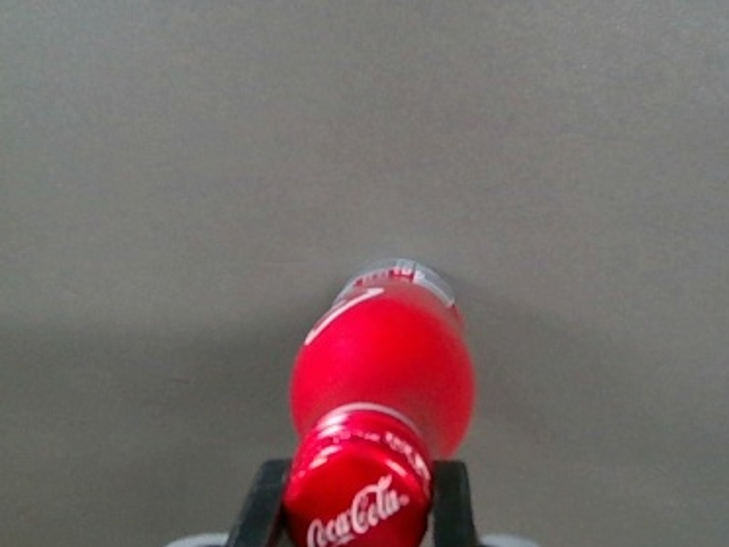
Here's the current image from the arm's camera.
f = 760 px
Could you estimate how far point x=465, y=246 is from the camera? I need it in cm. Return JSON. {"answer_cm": 30.7}
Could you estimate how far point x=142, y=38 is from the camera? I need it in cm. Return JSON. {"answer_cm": 30.5}
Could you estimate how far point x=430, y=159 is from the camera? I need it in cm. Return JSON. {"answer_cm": 30.3}
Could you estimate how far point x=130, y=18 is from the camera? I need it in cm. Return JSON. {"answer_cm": 30.4}
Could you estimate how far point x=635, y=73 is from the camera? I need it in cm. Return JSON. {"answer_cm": 29.4}
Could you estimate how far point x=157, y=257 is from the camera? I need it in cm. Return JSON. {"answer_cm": 31.6}
